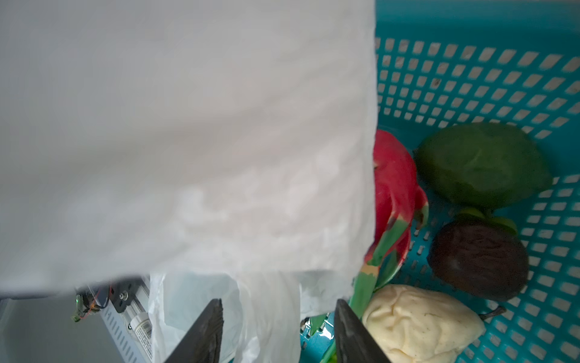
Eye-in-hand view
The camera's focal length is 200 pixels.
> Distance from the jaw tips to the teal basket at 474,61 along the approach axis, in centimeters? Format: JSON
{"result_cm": 10.6}
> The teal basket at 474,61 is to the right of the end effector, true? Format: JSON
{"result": true}
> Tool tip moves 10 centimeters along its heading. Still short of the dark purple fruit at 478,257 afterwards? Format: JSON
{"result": false}
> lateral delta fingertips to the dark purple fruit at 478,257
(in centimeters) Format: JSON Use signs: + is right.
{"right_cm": 14.9}
